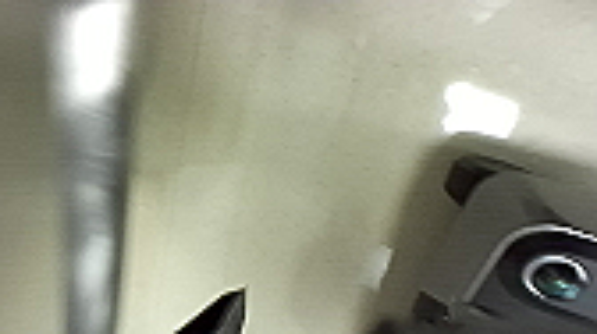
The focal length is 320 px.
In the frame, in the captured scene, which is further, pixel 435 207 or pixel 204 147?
pixel 204 147

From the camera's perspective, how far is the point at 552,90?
0.55 metres

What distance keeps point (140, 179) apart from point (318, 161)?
486 millimetres

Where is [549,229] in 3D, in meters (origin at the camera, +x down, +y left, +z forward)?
(0.067, -0.269, 0.344)

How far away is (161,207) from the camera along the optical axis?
2.812 feet

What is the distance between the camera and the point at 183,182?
31.99 inches

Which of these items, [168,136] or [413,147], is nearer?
[413,147]

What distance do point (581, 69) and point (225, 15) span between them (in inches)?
25.59

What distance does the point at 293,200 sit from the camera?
74.3 centimetres

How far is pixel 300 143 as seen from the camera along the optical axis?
69.7 cm

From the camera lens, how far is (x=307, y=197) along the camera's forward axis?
28.74 inches

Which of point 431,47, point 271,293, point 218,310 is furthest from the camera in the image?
point 271,293

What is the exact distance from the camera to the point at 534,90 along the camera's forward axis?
56.0 centimetres

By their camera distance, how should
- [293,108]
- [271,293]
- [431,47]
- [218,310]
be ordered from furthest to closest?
1. [271,293]
2. [293,108]
3. [431,47]
4. [218,310]

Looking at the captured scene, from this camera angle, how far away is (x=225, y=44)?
2.225 ft

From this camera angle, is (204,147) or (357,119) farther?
(204,147)

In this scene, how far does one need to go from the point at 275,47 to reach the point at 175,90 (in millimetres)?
260

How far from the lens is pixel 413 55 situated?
58.9 cm

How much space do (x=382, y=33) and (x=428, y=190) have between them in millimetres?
317

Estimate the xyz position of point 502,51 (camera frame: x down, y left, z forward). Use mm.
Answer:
(-198, -352, 552)

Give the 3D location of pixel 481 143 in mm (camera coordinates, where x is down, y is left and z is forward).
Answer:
(-42, -340, 595)

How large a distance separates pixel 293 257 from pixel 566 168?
1.897 feet

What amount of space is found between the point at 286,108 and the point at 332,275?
41.0 centimetres
